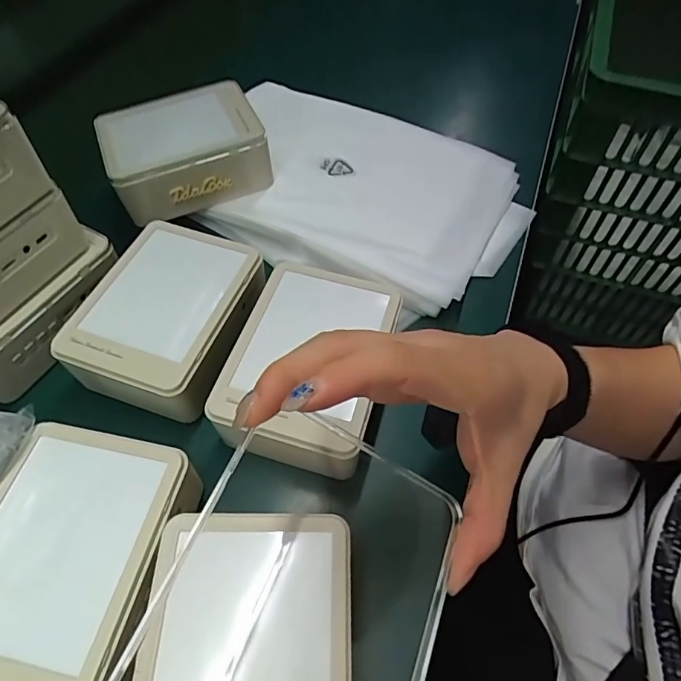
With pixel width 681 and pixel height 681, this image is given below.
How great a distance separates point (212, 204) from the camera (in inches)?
17.84

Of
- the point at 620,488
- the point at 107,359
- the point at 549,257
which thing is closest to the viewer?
the point at 107,359

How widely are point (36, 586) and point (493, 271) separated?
1.335 feet

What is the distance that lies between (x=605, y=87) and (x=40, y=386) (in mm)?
596

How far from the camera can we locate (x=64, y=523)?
0.937ft

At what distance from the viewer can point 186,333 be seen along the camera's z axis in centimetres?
75.7

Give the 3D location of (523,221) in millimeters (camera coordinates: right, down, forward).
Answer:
(181, -117, 471)

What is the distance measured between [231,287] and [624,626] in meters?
0.36

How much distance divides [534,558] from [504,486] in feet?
0.76

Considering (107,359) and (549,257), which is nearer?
(107,359)

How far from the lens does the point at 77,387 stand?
362 mm

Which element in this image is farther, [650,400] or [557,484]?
[557,484]

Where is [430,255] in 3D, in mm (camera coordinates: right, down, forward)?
(80, -76, 426)

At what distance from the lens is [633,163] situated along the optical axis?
1.764 ft

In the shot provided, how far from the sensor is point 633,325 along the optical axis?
731mm

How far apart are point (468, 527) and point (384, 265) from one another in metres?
0.25

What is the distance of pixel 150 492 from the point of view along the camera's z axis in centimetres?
28.0

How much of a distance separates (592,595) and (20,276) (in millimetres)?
468

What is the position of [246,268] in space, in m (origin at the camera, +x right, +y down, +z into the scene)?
(-0.072, -0.056, 0.366)

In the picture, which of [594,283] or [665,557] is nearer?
[665,557]

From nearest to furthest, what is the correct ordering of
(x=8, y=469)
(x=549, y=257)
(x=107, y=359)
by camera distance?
(x=8, y=469) → (x=107, y=359) → (x=549, y=257)

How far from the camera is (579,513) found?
378 mm

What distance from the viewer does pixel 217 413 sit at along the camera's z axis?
0.30 meters
